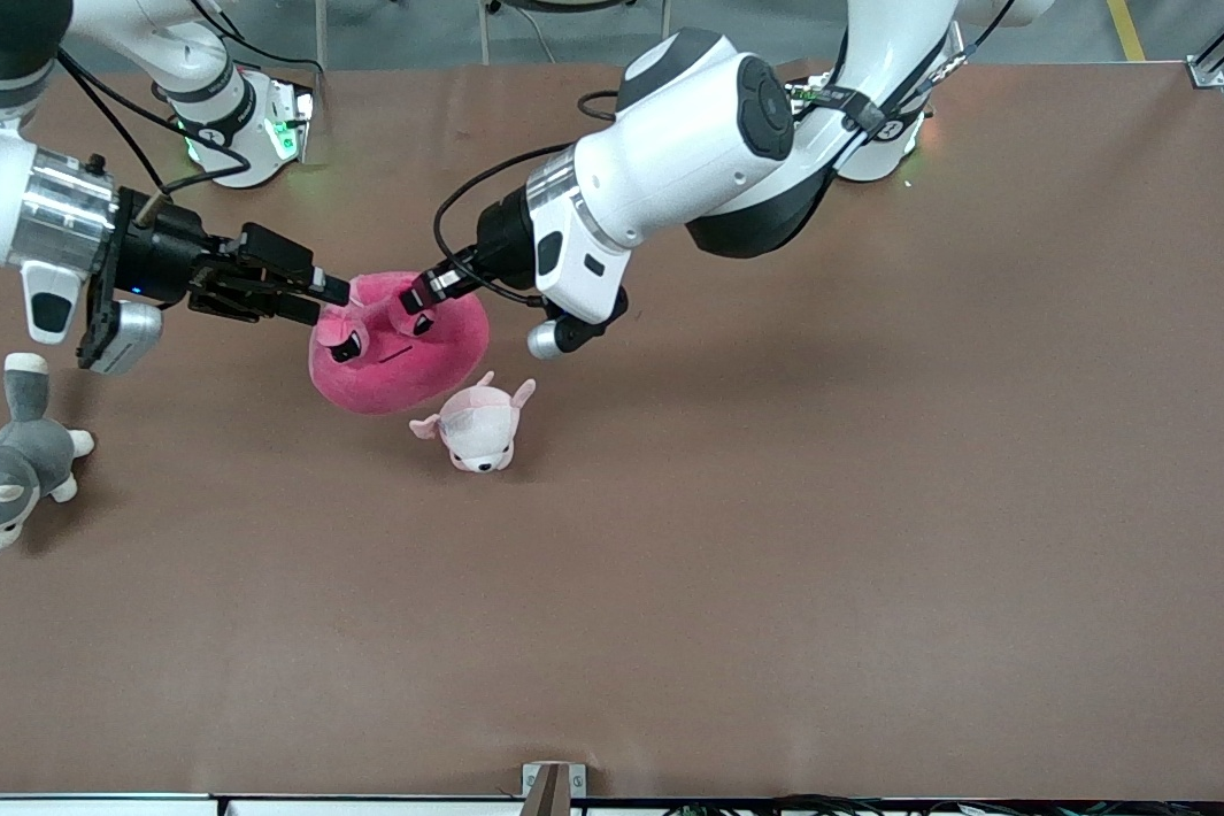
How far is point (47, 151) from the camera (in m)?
0.506
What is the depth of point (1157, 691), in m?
0.983
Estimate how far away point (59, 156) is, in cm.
50.7
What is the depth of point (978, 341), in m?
1.168
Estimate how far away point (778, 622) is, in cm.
102.5
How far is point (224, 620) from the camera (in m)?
1.044
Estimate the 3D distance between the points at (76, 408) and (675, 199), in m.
1.048
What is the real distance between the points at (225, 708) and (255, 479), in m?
0.314
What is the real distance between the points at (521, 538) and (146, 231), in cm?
66.5
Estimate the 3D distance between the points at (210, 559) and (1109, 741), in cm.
121.6
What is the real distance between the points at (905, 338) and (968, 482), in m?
0.236
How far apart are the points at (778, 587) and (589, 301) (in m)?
0.665
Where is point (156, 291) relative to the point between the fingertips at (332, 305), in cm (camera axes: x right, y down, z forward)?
-10.0, 0.5, -10.6
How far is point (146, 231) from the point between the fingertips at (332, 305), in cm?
16.4
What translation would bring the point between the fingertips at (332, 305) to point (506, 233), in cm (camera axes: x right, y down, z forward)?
15.8, -4.0, -9.5
